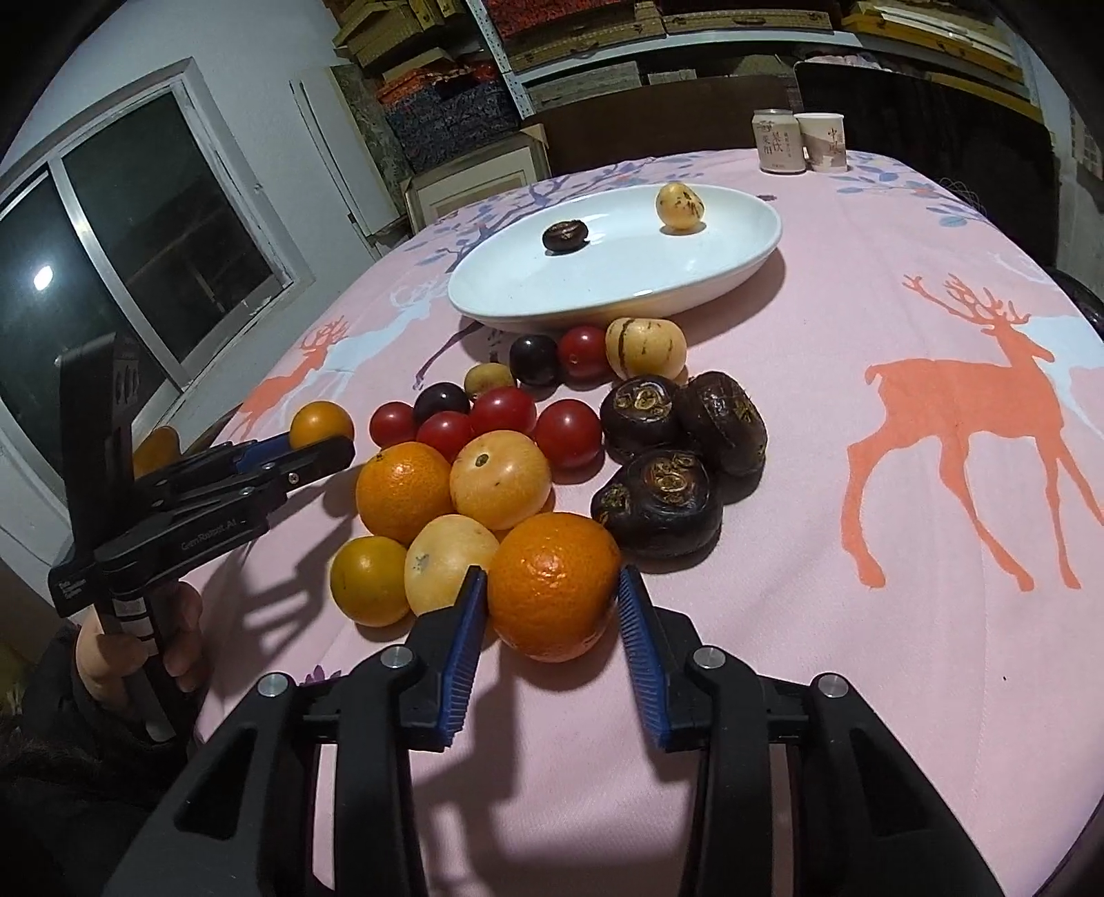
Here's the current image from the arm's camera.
Prompt: Turn the image a quarter turn counterclockwise. Which of the pale yellow round fruit at [450, 543] or the paper cup would then be further right?
A: the paper cup B: the pale yellow round fruit
Response: B

Prompt: Should the operator aim the camera further left or right to frame the paper cup in the middle?
A: right B: left
Response: A

Prompt: Is it false that the paper cup sits left of the photo's centre?
A: no B: yes
Response: B

Prompt: Which statement about distance from the camera is false: the paper cup is nearer or the pale yellow round fruit at [450, 543] is nearer?
A: the paper cup is nearer B: the pale yellow round fruit is nearer
Response: A

Prompt: Using the usual image convention with the origin at the top-left corner, which has a smaller row index: the pale yellow round fruit at [450, 543] or the paper cup?
A: the pale yellow round fruit B: the paper cup
Response: B

